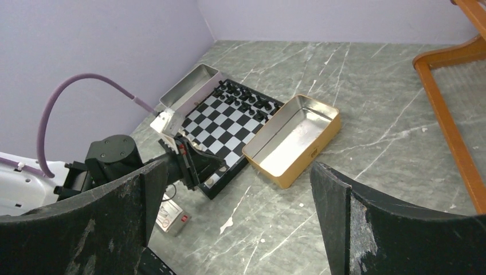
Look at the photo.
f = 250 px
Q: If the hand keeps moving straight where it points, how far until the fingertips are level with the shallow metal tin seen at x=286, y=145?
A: Approx. 10.1 in.
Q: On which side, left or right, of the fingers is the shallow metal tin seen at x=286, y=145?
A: Right, judging by the image.
